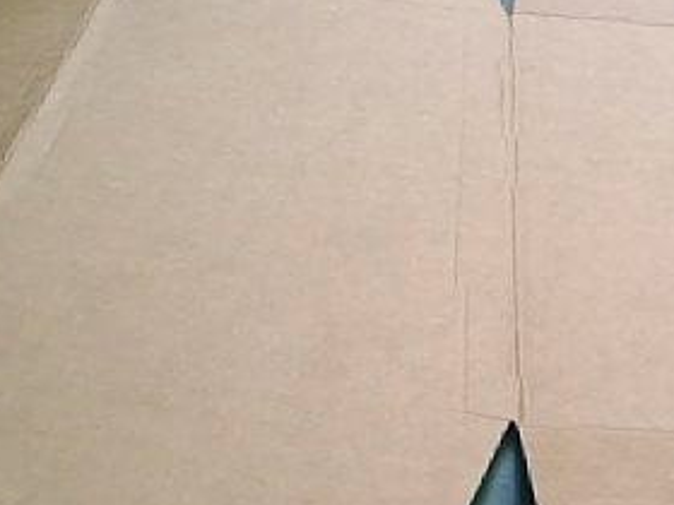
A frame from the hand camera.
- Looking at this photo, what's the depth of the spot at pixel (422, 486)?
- 33.3 cm
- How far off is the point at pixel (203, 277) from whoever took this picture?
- 41.3 cm
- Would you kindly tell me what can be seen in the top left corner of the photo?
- There is a darker brown area beyond a slanted edge.
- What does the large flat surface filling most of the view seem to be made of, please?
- Brown cardboard
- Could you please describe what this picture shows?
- A close view of flat, light brown cardboard with creases and a long vertical seam, with a dark pointed tip at the bottom edge and a small bluish-grey tip at the top.
